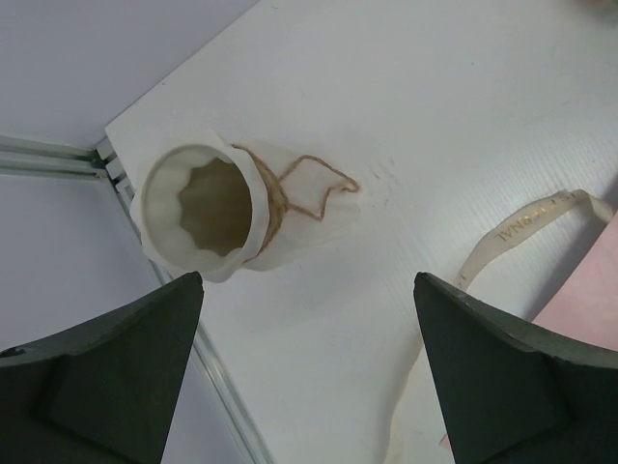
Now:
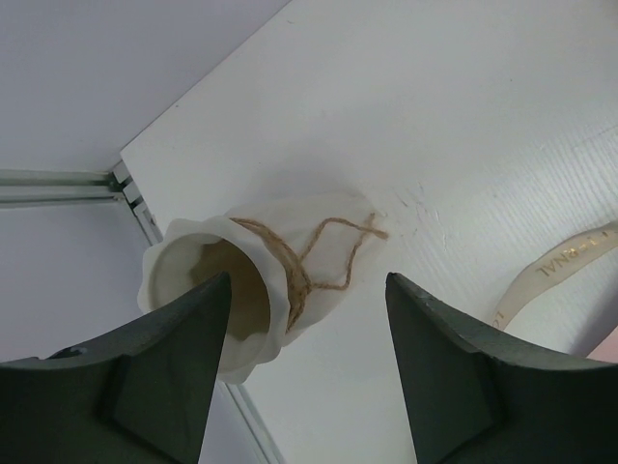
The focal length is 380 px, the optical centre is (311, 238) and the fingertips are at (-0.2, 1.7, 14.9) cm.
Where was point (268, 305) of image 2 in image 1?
[251, 209]
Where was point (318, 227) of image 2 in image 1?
[296, 160]
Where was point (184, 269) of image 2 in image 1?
[173, 190]
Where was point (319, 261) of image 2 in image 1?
[296, 188]
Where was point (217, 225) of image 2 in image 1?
[207, 137]
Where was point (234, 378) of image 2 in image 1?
[215, 276]
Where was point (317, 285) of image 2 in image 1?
[293, 206]
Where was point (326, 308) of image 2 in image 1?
[303, 239]
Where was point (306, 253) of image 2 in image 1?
[285, 176]
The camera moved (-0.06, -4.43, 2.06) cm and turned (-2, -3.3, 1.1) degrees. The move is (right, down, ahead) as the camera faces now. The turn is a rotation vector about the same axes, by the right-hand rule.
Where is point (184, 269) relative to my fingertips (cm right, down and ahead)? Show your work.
In image 1: (173, 190)
Lens distortion: small
Without the rotation = (173, 190) rotated by (2, 3.3, -1.1) degrees = (196, 180)
Shift in y = 180 - 269 = -89 px
Pixels from centre = 180 - 238 = -58 px
Depth = (focal length * move down - pixels from centre * move ahead) / shift = (380 * (-4.43) - (-58) * 2.06) / (-89) = (-1683.4 - (-119.48)) / (-89) = -1563.92 / (-89) = 17.6 cm
Right of the camera = (x - centre x) * depth / focal length = (184 - 311) * 17.6 / 380 = -5.9 cm
Down from the camera = (y - centre y) * depth / focal length = (269 - 238) * 17.6 / 380 = 1.4 cm
From the fingertips = (right, down, depth) - fingertips = (-5.9, 1.4, 17.6) - (-0.2, 1.7, 14.9) = (-5.7, -0.3, 2.7) cm
Would the fingertips close on that exact spot? no
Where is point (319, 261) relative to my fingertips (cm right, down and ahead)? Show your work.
In image 1: (296, 188)
Lens distortion: small
Without the rotation = (296, 188) rotated by (2, 3.3, -1.1) degrees = (317, 175)
Shift in y = 175 - 261 = -86 px
Pixels from centre = 175 - 238 = -63 px
Depth = (focal length * move down - pixels from centre * move ahead) / shift = (380 * (-4.43) - (-63) * 2.06) / (-86) = (-1683.4 - (-129.78)) / (-86) = -1553.62 / (-86) = 18.1 cm
Right of the camera = (x - centre x) * depth / focal length = (319 - 311) * 18.1 / 380 = 0.4 cm
Down from the camera = (y - centre y) * depth / focal length = (261 - 238) * 18.1 / 380 = 1.1 cm
From the fingertips = (right, down, depth) - fingertips = (0.4, 1.1, 18.1) - (-0.2, 1.7, 14.9) = (0.6, -0.6, 3.2) cm
Would the fingertips close on that exact spot? no
